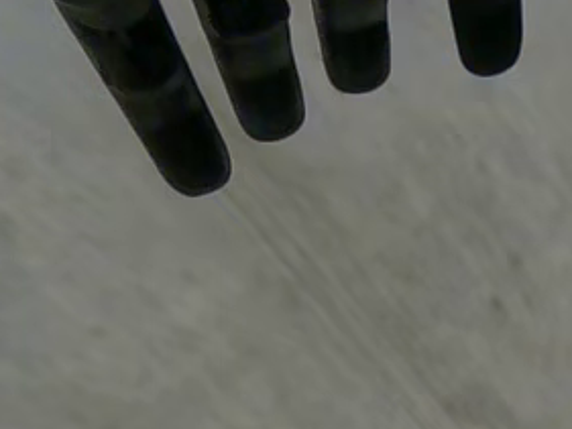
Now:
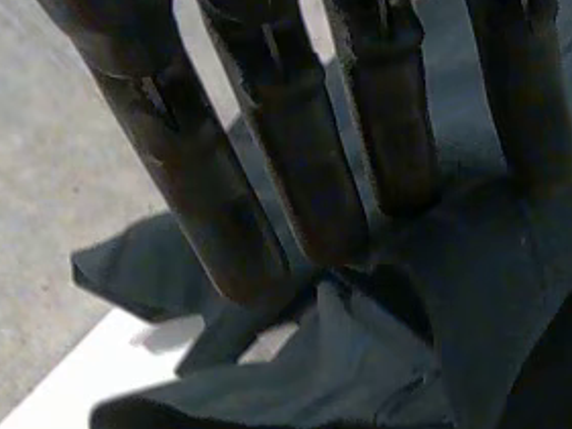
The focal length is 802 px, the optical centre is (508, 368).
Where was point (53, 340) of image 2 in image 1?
out of view
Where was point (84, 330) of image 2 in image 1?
out of view
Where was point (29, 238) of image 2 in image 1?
out of view
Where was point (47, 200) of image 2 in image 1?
out of view
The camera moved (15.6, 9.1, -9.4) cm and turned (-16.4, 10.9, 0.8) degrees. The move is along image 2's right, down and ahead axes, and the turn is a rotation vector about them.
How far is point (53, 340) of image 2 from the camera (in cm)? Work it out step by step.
In image 1: out of view, so can't triangulate
Depth ≈ 64.2 cm
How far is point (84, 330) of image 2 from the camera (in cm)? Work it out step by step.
In image 1: out of view, so can't triangulate
Depth ≈ 65.3 cm
